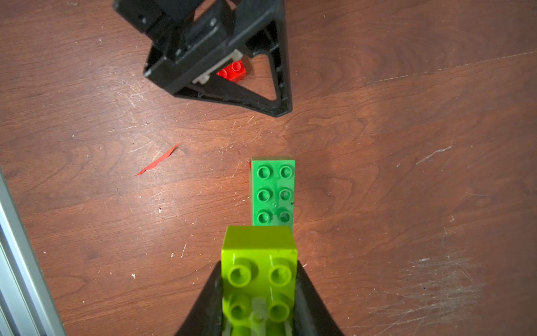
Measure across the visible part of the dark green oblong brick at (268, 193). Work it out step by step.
True span ~ 3.2 cm
Edges: (250, 193), (294, 194)
Apparent span = sqrt((294 - 250)**2 + (194 - 193)**2) = 44 px
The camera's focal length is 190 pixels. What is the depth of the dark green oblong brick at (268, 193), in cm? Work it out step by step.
Distance from the camera = focal length * true span / apparent span = 190 * 3.2 / 44 = 13.8 cm
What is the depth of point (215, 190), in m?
0.23
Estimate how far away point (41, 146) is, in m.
0.21
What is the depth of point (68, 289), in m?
0.24
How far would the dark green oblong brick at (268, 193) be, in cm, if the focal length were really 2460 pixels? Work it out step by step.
Distance from the camera = focal length * true span / apparent span = 2460 * 3.2 / 44 = 178.9 cm
